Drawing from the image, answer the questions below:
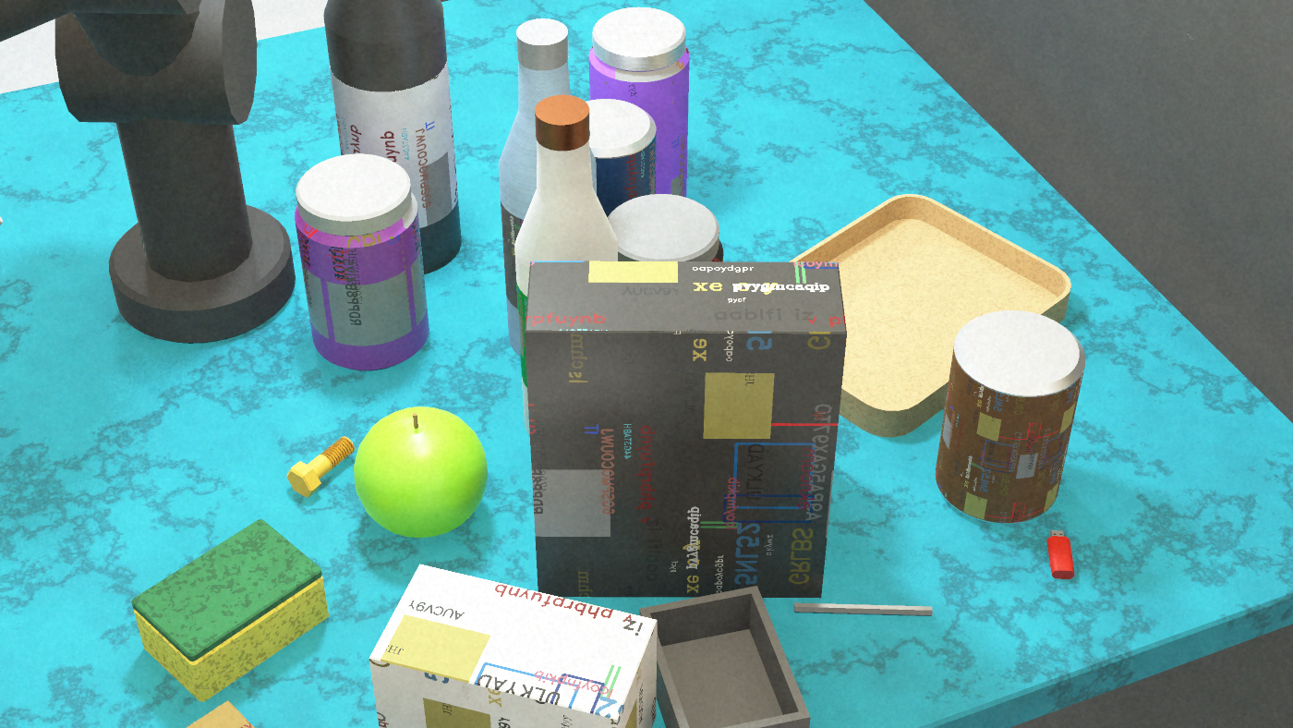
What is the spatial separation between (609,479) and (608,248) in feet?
0.48

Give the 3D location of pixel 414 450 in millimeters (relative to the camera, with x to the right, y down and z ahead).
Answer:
(-131, 49, 1041)

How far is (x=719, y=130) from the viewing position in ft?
4.62

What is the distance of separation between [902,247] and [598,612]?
1.513 ft

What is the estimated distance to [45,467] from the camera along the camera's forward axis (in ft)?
3.70

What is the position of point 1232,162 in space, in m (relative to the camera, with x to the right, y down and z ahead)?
(0.390, -0.134, 1.228)

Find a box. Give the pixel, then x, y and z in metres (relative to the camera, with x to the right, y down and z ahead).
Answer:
(682, 425), at (0.019, 0.032, 0.961)

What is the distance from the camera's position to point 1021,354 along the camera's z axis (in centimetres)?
104.2

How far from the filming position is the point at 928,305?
48.97 inches

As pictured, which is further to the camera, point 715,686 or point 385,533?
point 385,533

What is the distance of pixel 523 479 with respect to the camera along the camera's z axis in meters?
1.12

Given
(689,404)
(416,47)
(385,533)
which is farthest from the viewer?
(416,47)

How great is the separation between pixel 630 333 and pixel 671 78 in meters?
0.37

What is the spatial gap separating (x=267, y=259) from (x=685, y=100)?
30.3 cm

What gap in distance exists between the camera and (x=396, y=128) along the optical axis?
1190 millimetres

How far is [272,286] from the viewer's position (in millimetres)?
1219

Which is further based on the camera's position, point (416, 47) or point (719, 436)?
point (416, 47)

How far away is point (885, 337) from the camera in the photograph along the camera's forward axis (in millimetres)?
1218
